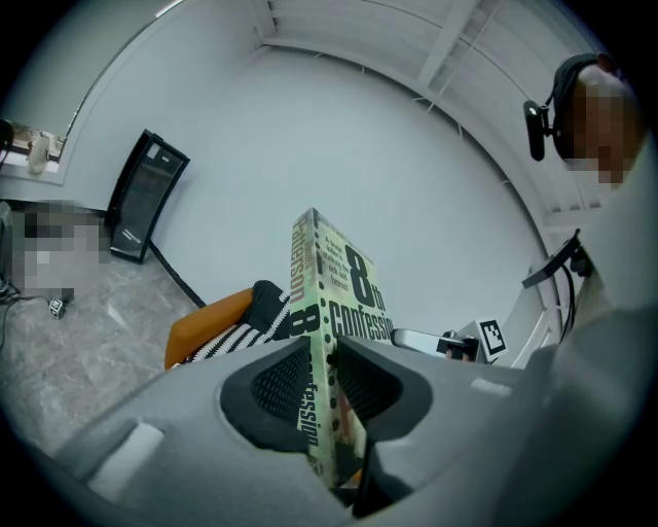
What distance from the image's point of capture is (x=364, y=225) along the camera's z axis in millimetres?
906

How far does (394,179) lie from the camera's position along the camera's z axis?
2.933 feet

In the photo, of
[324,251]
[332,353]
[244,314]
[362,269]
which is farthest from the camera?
[244,314]

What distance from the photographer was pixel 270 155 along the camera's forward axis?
962 mm

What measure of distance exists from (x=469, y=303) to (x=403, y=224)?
76.0 centimetres

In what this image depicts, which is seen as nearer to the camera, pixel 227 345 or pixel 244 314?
pixel 227 345

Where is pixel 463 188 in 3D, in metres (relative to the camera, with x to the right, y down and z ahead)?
(0.973, -0.527, 0.844)

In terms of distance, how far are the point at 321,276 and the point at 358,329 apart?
0.207ft

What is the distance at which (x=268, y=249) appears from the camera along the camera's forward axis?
98.3 cm

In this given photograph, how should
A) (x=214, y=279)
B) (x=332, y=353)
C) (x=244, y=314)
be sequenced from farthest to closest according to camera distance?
1. (x=214, y=279)
2. (x=244, y=314)
3. (x=332, y=353)

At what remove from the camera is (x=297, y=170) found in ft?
3.131

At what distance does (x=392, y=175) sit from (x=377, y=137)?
0.340 metres

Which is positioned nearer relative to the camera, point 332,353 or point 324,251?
point 332,353

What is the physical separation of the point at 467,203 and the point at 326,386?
1.343 metres

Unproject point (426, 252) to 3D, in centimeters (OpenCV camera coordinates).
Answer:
(61.9, -5.9, 88.1)

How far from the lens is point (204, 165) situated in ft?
3.209

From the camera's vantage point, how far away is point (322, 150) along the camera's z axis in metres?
0.941

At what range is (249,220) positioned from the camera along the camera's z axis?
3.229 ft

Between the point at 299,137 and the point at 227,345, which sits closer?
the point at 227,345

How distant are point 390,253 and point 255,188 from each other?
39.35 inches

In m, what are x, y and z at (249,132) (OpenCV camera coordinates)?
(-0.634, -1.053, 0.959)

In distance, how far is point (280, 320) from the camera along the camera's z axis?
0.878 m

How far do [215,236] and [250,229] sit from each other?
1.014 ft
